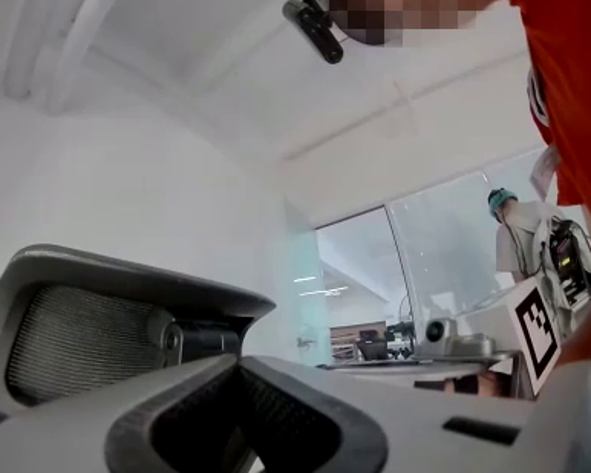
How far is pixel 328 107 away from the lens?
268.1 cm

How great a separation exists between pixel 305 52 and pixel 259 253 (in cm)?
207.0

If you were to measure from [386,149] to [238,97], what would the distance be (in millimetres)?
1966

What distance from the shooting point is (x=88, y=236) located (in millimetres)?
770

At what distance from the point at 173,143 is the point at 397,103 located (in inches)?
106.93

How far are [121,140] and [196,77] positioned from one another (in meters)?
1.378

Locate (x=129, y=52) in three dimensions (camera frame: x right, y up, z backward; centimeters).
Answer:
(-127.1, 159.0, -131.5)

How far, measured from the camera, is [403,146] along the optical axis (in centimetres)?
296.1

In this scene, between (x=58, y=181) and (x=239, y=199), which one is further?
(x=239, y=199)

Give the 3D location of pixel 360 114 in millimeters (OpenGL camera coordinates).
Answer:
(868, 1536, -2817)

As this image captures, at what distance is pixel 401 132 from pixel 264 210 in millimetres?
2237

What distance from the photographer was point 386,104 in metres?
2.740

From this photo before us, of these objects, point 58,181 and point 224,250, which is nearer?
point 58,181

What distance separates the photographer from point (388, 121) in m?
2.994

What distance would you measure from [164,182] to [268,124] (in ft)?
6.119

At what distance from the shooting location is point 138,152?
114.5 centimetres

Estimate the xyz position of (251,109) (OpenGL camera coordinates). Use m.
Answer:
(-0.453, 1.494, -2.494)

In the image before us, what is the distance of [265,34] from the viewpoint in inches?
70.92

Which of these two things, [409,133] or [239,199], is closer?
[239,199]

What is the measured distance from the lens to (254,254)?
5.922 ft

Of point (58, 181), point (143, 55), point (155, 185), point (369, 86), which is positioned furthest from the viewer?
point (369, 86)

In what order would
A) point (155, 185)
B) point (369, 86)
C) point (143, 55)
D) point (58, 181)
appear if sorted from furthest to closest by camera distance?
1. point (369, 86)
2. point (143, 55)
3. point (155, 185)
4. point (58, 181)

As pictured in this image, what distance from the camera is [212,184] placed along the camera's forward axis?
65.12 inches
